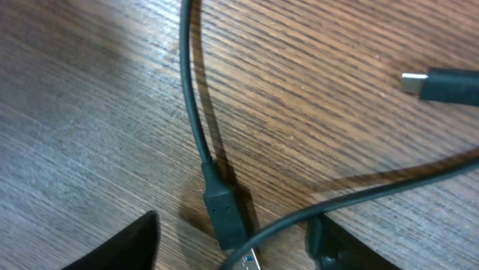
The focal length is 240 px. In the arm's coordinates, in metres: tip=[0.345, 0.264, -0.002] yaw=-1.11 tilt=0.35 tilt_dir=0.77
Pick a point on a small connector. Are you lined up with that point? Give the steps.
Small connector: at (446, 85)
Spot straight below the gripper: (237, 221)
Error right in the picture ≈ 0.072 m
Error up in the picture ≈ 0.053 m
Picture right, in the arm's axes = (cos(yaw), sin(yaw)) = (cos(-1.11), sin(-1.11)) = (0.445, -0.896)
Picture up, in the arm's axes = (-sin(yaw), cos(yaw)) = (0.896, 0.445)
Move = error right · picture right + error up · picture up = 0.072 · (0.445, -0.896) + 0.053 · (0.896, 0.445) = (0.080, -0.041) m
New position = tip + move = (0.345, 0.264) + (0.080, -0.041) = (0.425, 0.223) m
Length of the move = √(0.080² + (-0.041)²) = 0.090 m
Lined up (within 0.02 m)? 0.090 ≥ 0.02, so no
